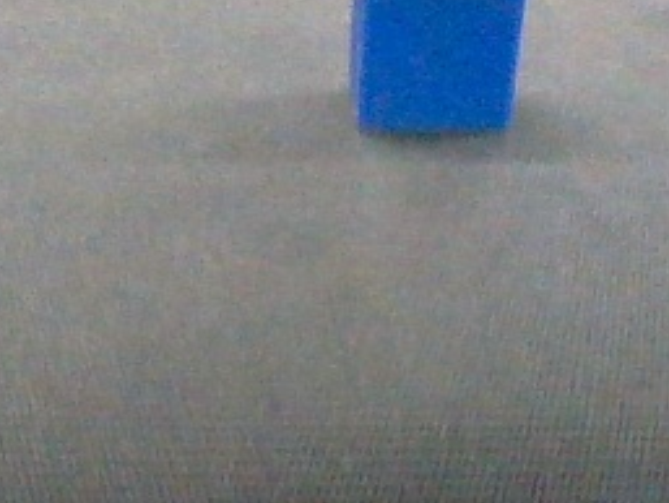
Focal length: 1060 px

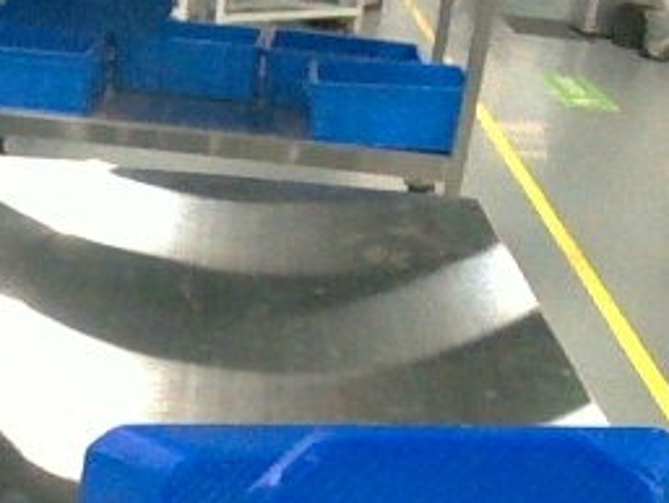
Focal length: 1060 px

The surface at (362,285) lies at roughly 90.1 centimetres from the camera.
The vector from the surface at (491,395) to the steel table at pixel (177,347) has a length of 22.5 centimetres.
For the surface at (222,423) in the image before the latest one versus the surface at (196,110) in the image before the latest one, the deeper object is the surface at (196,110) in the image before the latest one.
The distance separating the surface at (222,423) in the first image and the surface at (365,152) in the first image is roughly 13.5 centimetres.
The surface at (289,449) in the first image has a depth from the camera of 18.6 centimetres.
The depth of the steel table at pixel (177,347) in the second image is 75.6 centimetres.
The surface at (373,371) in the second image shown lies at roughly 75.5 centimetres from the camera.
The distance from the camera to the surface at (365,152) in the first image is 31.1 centimetres.
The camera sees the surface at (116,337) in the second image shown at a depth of 75.8 centimetres.
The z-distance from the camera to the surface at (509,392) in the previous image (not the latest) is 20.2 centimetres.
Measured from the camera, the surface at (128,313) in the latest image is 79.9 centimetres away.
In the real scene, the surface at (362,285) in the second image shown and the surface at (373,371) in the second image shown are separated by 15.6 centimetres, point to point.
